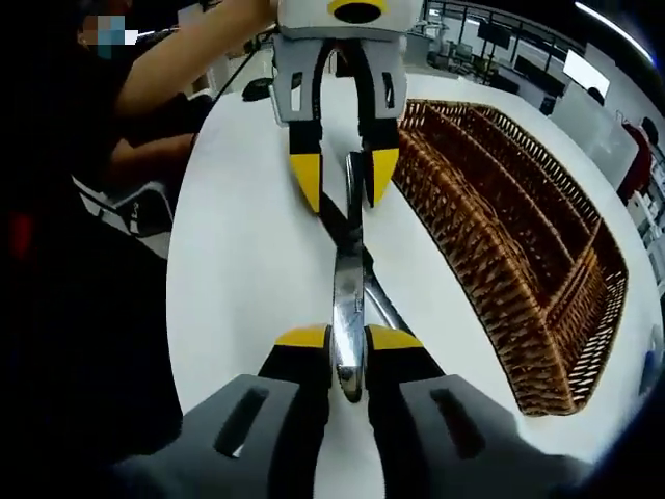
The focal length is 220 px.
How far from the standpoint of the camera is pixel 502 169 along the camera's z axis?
0.534 ft

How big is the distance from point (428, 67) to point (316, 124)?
517.9 cm

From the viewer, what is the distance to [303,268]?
156 millimetres

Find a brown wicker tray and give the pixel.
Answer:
(520, 239)

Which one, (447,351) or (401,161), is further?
(401,161)

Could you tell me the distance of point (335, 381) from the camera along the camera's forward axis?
11.2 centimetres

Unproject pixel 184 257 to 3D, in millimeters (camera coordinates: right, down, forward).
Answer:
(-140, 22, 156)

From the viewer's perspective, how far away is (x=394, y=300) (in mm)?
143

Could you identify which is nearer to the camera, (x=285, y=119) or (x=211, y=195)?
(x=285, y=119)

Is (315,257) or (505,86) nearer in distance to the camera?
(315,257)

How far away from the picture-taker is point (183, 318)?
0.124m

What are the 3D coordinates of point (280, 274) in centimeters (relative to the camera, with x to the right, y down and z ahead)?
(-4.6, 3.1, 15.2)

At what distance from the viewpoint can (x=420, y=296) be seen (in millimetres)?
145

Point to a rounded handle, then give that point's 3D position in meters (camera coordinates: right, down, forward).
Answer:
(384, 298), at (0.028, 0.046, 0.144)

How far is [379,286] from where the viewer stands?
14.9cm

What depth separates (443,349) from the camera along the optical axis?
122 millimetres

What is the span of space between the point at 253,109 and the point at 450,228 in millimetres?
366

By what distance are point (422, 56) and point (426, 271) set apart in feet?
16.680

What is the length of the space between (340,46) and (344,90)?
11.57 inches
